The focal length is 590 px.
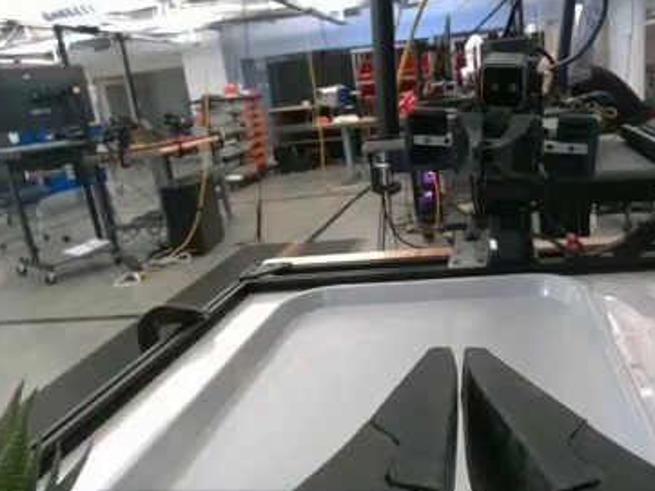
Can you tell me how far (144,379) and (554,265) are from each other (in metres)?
0.547

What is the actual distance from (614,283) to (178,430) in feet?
1.792

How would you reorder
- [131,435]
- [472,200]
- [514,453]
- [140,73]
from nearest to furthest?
[514,453] < [131,435] < [472,200] < [140,73]

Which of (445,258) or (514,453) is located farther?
(445,258)

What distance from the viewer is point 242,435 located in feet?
1.743

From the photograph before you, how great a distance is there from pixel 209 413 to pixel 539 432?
0.525 metres

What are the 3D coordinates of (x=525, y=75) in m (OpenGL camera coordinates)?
(0.218, 0.188, -0.632)

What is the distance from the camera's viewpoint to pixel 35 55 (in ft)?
18.676

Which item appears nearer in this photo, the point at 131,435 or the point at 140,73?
the point at 131,435

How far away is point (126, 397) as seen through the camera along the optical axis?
0.608 m

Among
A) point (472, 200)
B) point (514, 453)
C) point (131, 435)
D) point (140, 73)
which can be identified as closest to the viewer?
point (514, 453)

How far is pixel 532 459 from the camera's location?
2.42 inches

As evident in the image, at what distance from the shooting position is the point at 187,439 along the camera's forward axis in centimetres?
51.4

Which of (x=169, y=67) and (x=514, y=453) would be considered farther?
(x=169, y=67)

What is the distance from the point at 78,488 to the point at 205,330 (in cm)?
31.9

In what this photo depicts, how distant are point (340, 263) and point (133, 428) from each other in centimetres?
50.1

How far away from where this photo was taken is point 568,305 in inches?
26.45

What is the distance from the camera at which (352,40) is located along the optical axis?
5611 mm

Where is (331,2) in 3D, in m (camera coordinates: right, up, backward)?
(0.054, 2.255, -5.578)

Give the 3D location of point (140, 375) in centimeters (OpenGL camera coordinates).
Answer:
(-19.2, -13.7, -63.4)

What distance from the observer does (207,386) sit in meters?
0.573

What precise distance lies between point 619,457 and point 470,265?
0.815 meters

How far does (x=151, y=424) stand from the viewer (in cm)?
53.2
